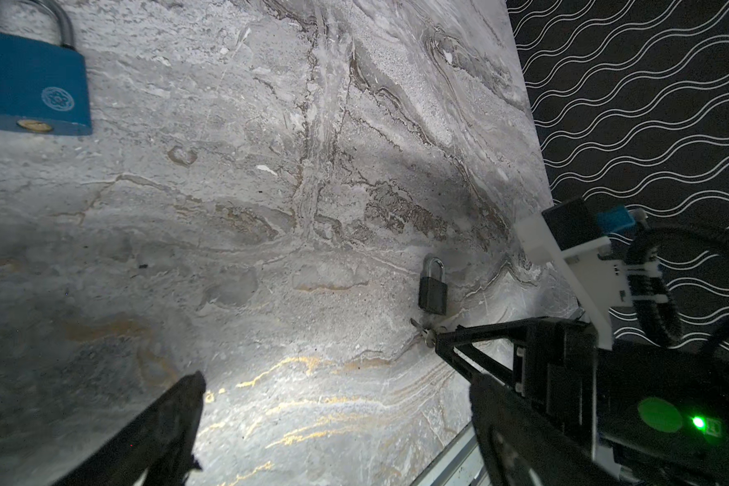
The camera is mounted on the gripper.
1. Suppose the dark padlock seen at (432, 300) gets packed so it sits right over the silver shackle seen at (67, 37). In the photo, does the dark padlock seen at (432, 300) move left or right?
left
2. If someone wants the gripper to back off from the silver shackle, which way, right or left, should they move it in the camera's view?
right
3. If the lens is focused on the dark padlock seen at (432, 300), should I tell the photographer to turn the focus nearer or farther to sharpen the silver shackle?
nearer
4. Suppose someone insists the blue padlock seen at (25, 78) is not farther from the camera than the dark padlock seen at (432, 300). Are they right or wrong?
right
